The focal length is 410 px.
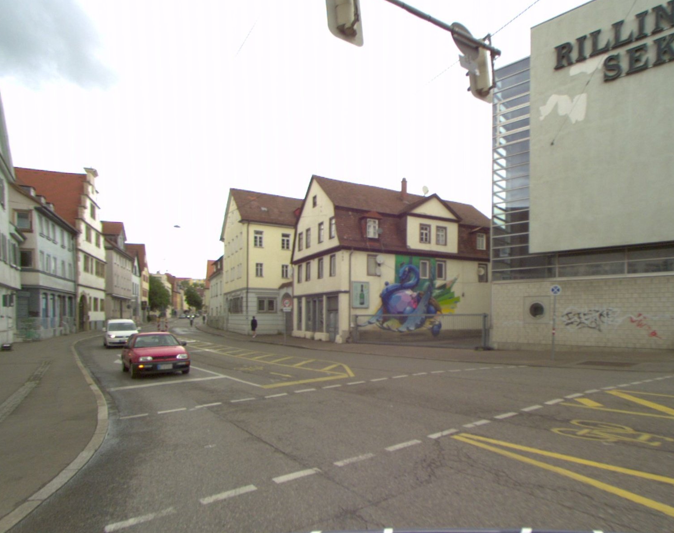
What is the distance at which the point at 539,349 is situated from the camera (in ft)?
62.8

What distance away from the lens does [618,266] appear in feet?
55.9

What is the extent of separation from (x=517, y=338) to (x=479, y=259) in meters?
13.7

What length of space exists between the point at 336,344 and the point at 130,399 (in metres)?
17.9

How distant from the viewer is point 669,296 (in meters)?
15.5

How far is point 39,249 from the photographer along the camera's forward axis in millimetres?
32711

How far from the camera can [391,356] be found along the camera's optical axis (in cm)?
2040

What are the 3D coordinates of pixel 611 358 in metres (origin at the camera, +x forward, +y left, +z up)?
(14.84, -11.09, -3.62)

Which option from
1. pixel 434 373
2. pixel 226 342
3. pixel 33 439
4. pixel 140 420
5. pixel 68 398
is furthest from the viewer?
pixel 226 342

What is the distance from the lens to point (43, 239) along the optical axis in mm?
33693

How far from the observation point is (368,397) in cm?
866

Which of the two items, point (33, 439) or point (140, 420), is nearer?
point (33, 439)

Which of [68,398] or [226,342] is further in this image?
[226,342]

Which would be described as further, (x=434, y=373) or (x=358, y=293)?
(x=358, y=293)

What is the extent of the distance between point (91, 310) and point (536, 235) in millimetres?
44428

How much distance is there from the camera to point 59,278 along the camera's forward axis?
121ft

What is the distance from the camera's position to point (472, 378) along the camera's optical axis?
10.6 m

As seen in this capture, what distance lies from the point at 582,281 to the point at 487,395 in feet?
43.3

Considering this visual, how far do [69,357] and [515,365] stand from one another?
20821mm

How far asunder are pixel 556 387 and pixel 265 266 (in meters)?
34.8

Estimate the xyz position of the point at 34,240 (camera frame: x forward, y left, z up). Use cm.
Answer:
(3221, 2076, 151)

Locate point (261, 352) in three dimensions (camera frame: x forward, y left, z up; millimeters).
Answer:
(22979, 4042, -4799)

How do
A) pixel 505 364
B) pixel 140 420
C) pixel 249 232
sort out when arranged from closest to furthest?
1. pixel 140 420
2. pixel 505 364
3. pixel 249 232
